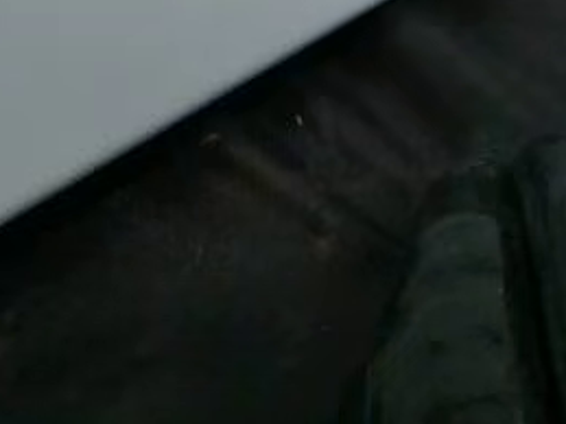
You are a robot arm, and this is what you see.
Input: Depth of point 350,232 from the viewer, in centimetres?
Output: About 10.9 centimetres
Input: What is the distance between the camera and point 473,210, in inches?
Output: About 3.0 inches
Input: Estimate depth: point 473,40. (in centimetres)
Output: About 12.5 centimetres
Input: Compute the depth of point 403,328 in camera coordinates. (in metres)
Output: About 0.066 metres
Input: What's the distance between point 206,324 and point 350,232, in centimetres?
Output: About 2.0 centimetres
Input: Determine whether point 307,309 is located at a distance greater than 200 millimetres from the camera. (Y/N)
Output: N
